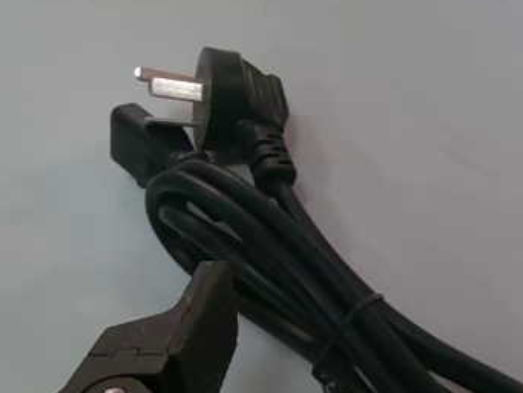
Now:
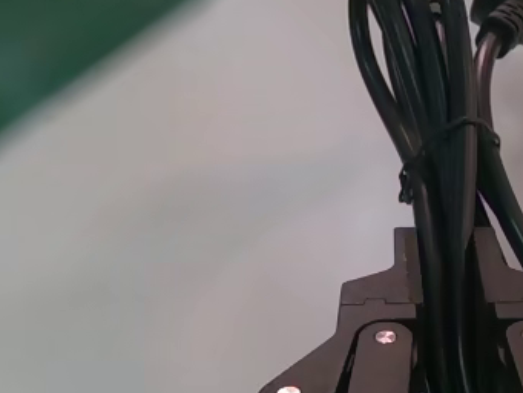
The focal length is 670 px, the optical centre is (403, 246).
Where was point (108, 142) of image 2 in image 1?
out of view
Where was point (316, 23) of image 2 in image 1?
out of view
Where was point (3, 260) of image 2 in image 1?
out of view
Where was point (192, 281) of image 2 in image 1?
out of view
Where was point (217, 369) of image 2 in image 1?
out of view
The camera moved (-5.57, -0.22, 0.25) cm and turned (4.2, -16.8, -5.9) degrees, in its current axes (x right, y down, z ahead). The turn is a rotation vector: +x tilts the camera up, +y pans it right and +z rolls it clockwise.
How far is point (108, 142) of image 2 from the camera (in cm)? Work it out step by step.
Match in image 1: out of view, so can't triangulate
Estimated depth: about 42.2 cm
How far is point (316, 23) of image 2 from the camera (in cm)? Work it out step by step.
Match in image 1: out of view, so can't triangulate
Estimated depth: about 40.3 cm
